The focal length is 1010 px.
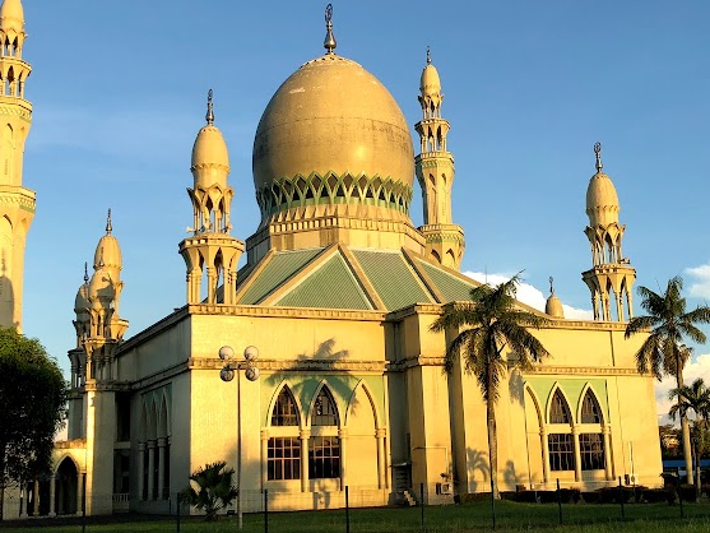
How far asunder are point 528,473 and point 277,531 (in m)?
20.1

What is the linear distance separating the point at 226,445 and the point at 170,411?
3816mm

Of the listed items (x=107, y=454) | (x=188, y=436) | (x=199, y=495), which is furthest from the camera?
(x=107, y=454)

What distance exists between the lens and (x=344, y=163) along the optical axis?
51474 millimetres

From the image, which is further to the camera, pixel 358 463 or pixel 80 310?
pixel 80 310

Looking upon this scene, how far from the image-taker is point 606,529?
17869 millimetres

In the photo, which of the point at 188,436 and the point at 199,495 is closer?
the point at 199,495

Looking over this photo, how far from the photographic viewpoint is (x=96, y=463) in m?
47.1

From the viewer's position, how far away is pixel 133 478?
46.9 meters

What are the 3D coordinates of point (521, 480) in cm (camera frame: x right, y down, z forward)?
(722, 923, 4349)

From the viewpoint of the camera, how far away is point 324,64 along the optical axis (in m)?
55.0

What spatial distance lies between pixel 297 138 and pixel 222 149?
27.2 feet

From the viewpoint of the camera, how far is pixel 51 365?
106 ft

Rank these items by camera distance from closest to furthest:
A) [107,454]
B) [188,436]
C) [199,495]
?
[199,495], [188,436], [107,454]

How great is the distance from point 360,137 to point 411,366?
46.1ft

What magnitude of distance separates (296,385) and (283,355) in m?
1.39

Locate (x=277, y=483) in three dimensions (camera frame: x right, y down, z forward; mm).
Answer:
(-3154, 8826, 41051)

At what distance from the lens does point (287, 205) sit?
5258 cm

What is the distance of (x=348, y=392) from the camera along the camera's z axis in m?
43.2

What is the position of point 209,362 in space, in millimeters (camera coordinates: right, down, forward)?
(-5817, 3854, 40493)

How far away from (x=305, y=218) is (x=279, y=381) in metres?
11.9

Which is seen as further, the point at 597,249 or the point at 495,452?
the point at 597,249

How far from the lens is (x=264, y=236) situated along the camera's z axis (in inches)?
2068
